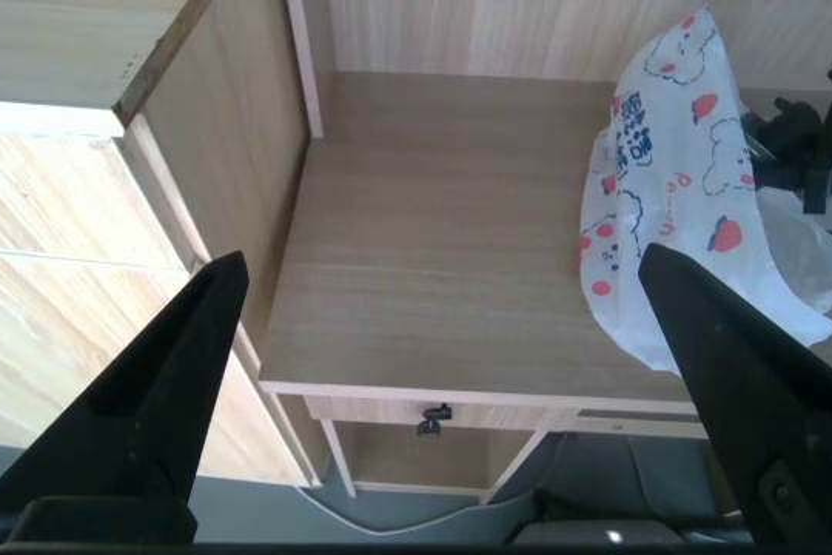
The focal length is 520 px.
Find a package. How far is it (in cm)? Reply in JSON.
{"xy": [669, 198], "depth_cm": 42.7}
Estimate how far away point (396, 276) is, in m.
0.505
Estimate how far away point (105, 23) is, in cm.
30.6
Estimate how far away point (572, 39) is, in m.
0.635
